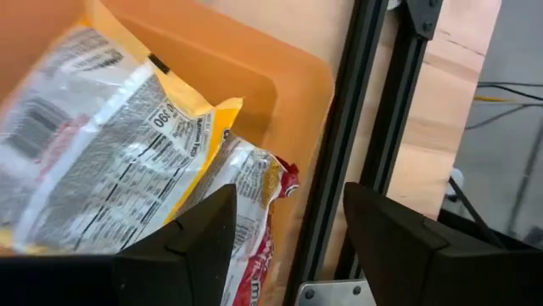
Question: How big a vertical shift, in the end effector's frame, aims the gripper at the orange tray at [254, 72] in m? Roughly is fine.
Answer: up: 0.04

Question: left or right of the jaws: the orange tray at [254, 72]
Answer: left

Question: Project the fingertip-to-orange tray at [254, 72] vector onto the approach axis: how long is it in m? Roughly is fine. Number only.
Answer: 0.13

